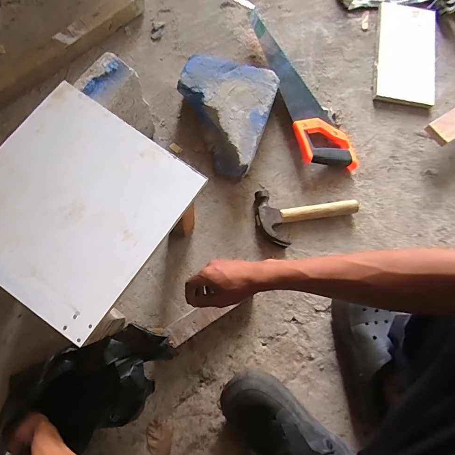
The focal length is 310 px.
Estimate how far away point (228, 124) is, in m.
0.636
